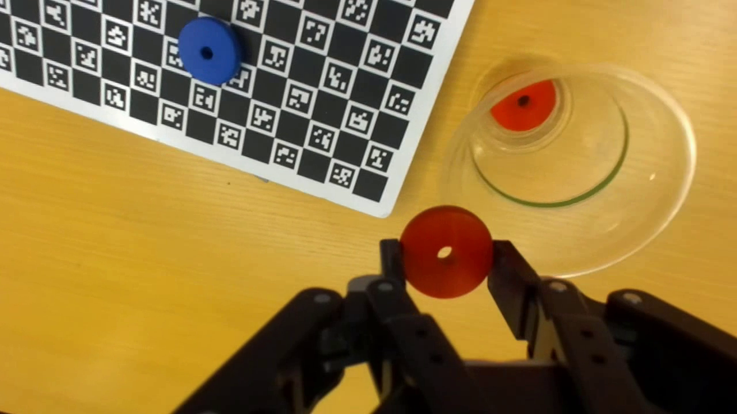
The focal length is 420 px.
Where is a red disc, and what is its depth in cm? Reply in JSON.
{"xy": [446, 236], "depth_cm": 16.0}
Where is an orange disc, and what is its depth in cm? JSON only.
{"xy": [523, 111], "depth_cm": 25.5}
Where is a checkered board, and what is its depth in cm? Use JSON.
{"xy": [313, 121], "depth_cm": 27.1}
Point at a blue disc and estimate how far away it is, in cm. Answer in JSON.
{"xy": [208, 41], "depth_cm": 24.8}
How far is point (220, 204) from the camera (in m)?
0.339
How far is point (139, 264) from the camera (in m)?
0.388
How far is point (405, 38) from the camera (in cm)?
24.2
